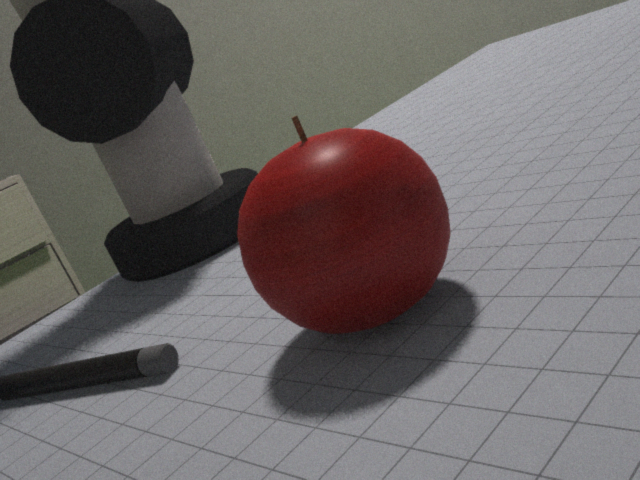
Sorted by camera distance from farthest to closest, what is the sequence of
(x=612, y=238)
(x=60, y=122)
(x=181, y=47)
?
(x=181, y=47), (x=60, y=122), (x=612, y=238)

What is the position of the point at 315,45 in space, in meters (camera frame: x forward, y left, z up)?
(2.980, 0.019, 0.801)

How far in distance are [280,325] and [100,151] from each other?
9.73 inches

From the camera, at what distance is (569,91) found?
514mm

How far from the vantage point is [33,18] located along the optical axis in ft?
1.49

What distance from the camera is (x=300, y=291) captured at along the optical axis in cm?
25.6

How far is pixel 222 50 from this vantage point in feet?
10.03

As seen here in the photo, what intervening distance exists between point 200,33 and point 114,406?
291.4cm

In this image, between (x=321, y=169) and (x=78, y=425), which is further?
(x=78, y=425)

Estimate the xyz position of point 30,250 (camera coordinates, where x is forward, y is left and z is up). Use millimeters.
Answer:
(1801, 721, -26)

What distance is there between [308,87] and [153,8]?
2.58 meters

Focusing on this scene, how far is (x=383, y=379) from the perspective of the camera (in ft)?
0.81

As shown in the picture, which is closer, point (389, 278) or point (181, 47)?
point (389, 278)

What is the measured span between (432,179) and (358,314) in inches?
2.27

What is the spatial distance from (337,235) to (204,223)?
0.26 m

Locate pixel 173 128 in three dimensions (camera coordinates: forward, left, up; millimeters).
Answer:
(502, 102, 77)

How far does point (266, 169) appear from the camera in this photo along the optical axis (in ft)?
0.89

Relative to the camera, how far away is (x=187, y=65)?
1.778ft

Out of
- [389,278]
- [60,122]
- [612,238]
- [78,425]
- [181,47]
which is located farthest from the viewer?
[181,47]

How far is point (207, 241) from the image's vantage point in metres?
0.49

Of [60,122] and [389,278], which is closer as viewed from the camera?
[389,278]

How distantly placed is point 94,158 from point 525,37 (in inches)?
111.14

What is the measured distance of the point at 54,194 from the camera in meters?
3.46
